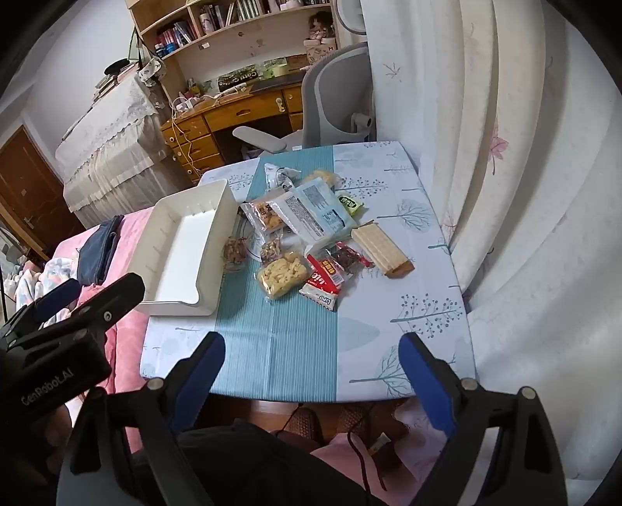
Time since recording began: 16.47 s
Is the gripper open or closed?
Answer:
Open
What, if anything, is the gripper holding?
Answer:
Nothing
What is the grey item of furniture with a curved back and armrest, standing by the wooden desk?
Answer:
A chair
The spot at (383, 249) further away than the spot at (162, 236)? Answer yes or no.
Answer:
no
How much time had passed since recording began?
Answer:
16.47 seconds had passed since recording began.
